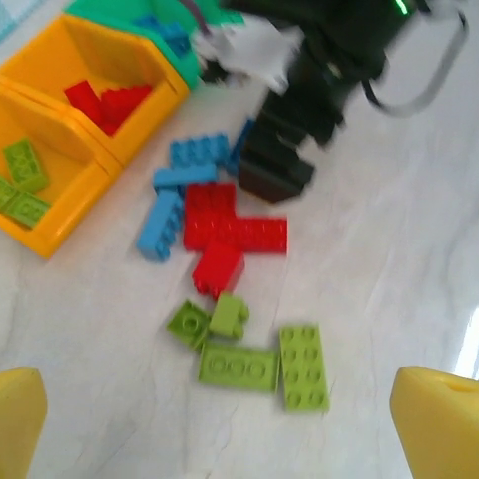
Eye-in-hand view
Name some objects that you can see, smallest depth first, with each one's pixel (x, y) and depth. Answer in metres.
1. green toy brick: [304, 376]; 0.295 m
2. green toy brick: [229, 318]; 0.311 m
3. green toy brick: [221, 365]; 0.318 m
4. green toy brick: [190, 324]; 0.326 m
5. red toy brick: [219, 269]; 0.332 m
6. red toy brick: [254, 234]; 0.356 m
7. blue toy brick: [165, 219]; 0.362 m
8. blue toy brick: [177, 180]; 0.381 m
9. blue toy brick: [214, 149]; 0.407 m
10. green toy brick: [27, 209]; 0.417 m
11. green toy brick: [26, 171]; 0.429 m
12. red toy brick: [118, 104]; 0.432 m
13. red toy brick: [81, 96]; 0.457 m
14. blue toy brick: [151, 22]; 0.515 m

